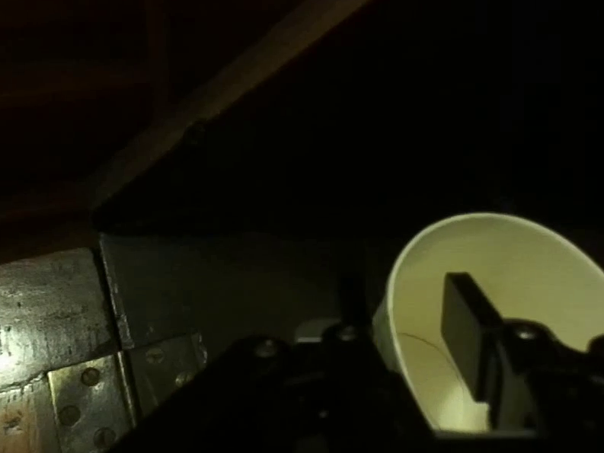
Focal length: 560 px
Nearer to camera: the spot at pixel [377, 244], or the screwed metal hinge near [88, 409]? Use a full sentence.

Of the spot at pixel [377, 244] and the screwed metal hinge near [88, 409], the shallower in depth is the screwed metal hinge near [88, 409].

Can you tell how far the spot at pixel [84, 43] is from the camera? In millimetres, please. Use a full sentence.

Measured from the camera, the spot at pixel [84, 43] is 789 mm away.

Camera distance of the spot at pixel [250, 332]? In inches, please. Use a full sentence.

The distance between the lens and the spot at pixel [250, 332] is 10.7 in.

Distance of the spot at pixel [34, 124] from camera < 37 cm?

Nope

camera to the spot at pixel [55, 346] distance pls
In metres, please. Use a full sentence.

The spot at pixel [55, 346] has a depth from the camera of 0.254 m.

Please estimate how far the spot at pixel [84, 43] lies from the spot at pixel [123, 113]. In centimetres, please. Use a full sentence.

The spot at pixel [84, 43] and the spot at pixel [123, 113] are 11.2 cm apart.

